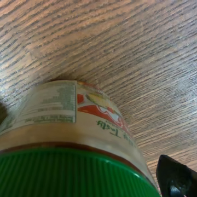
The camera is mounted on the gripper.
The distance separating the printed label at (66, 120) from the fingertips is 4.1 centimetres.
